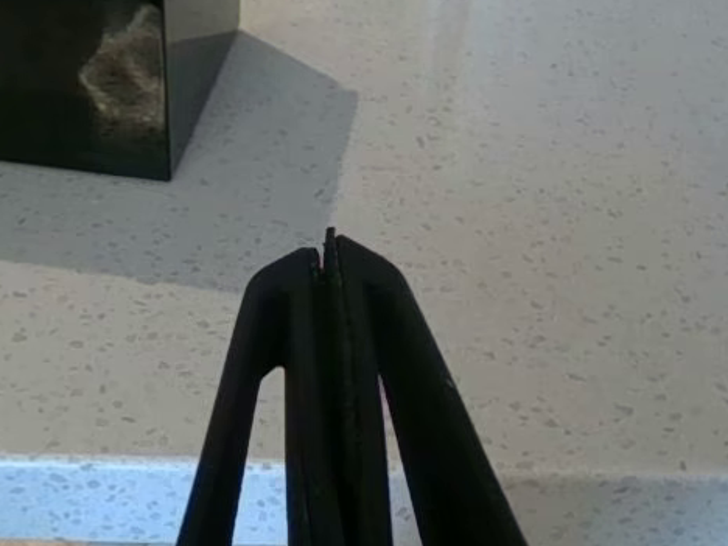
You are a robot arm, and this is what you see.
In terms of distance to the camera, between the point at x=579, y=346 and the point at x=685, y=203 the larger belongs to the point at x=685, y=203.
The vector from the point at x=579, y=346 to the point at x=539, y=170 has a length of 9.1 cm.
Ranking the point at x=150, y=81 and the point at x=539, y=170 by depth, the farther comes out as the point at x=539, y=170.
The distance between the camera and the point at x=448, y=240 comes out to 34.3 cm.
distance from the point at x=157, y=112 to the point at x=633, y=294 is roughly 16.6 cm
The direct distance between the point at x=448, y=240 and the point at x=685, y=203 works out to 9.0 cm.
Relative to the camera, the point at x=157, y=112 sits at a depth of 33.5 cm.
